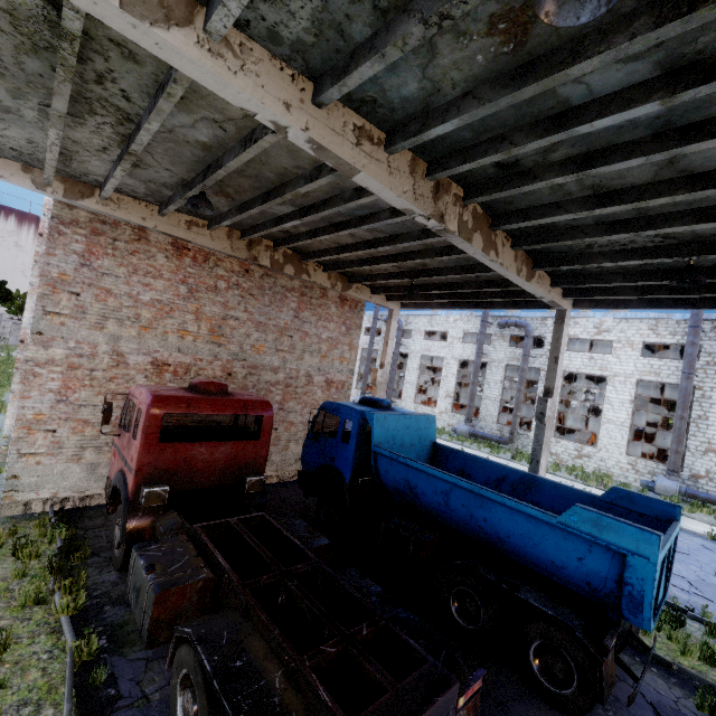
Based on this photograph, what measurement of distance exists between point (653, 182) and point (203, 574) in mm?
9049

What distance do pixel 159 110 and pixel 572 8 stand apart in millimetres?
4796

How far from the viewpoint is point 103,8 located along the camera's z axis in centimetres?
303

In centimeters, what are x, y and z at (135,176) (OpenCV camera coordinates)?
(-480, -393, 773)

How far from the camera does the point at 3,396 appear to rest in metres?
19.5

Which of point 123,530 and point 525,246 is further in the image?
point 525,246

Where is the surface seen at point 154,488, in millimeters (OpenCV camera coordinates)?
(-3948, 2534, 6961)

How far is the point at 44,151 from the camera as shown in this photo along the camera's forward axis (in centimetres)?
702

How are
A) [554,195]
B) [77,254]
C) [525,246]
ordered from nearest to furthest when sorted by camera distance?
[554,195]
[525,246]
[77,254]

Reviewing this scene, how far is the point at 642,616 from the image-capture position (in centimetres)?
524

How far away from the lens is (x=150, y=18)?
3150 mm

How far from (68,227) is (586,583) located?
13250 mm

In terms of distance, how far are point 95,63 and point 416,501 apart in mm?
9394

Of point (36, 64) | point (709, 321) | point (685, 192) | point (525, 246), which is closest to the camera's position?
point (36, 64)

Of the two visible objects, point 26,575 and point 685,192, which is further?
point 26,575

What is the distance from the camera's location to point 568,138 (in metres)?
4.88

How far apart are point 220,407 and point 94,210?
19.1ft

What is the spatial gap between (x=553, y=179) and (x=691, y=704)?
30.6ft

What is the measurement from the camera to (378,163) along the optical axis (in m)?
5.12

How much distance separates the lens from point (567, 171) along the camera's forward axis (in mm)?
5301

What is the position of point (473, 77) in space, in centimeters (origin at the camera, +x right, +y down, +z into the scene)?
(129, -313, 400)

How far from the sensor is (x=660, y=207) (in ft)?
19.7
